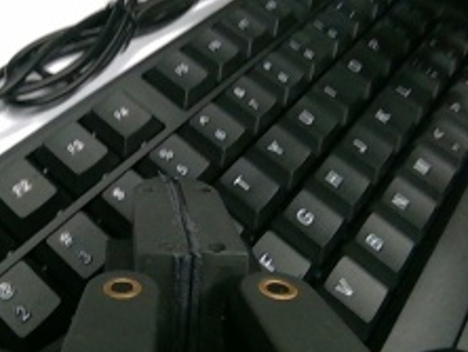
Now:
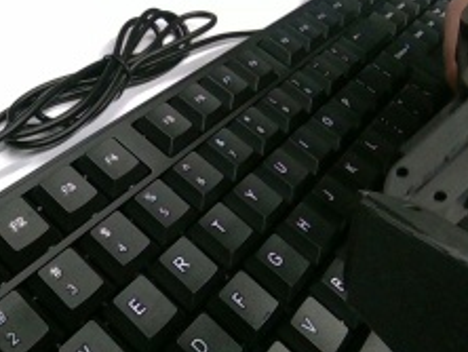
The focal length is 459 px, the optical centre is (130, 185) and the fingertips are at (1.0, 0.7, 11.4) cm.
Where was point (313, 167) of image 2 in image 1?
[341, 117]
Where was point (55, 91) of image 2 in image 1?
[56, 45]
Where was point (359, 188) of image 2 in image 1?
[394, 138]
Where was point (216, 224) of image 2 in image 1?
[239, 181]
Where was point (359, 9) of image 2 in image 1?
out of view
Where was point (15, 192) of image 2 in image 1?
[18, 154]
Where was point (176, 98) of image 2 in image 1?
[188, 45]
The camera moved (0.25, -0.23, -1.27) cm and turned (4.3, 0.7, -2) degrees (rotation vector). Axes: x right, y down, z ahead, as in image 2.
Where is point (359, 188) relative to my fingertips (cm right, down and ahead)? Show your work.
Match in image 1: (394, 138)
Lens distortion: small
With the camera's turn undone = (394, 138) rotated by (-4.3, -0.7, 2) degrees = (386, 182)
Shift in x = 386 - 359 = 27 px
Pixels from centre = 386 - 130 = 256 px
Depth = (focal length · move right - pixels from centre · move ahead) / shift = (459 · 0.25 - 256 · (-1.27)) / 27 = (114.75 - (-325.12)) / 27 = 439.87 / 27 = 16.3 cm
Right of the camera = (x - centre x) · depth / focal length = (359 - 130) · 16.3 / 459 = 8.1 cm
Down from the camera = (y - centre y) · depth / focal length = (188 - 185) · 16.3 / 459 = 0.1 cm
Offset = (right, down, depth) - fingertips = (8.1, 0.1, 16.3) - (1.0, 0.7, 11.4) = (7.1, -0.6, 4.9) cm
Between the fingers? no
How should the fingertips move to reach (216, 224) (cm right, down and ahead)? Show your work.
Match in image 1: (239, 181)
Lens distortion: small
With the camera's turn undone = (239, 181) rotated by (-4.3, -0.7, 2) degrees = (233, 219)
Shift in x = 233 - 216 = 17 px
Pixels from centre = 233 - 130 = 103 px
Depth = (focal length · move right - pixels from centre · move ahead) / shift = (459 · 0.25 - 103 · (-1.27)) / 17 = (114.75 - (-130.81)) / 17 = 245.56 / 17 = 14.4 cm
Right of the camera = (x - centre x) · depth / focal length = (216 - 130) · 14.4 / 459 = 2.7 cm
Down from the camera = (y - centre y) · depth / focal length = (224 - 185) · 14.4 / 459 = 1.2 cm
Offset = (right, down, depth) - fingertips = (2.7, 1.2, 14.4) - (1.0, 0.7, 11.4) = (1.7, 0.5, 3.0) cm
Between the fingers? no
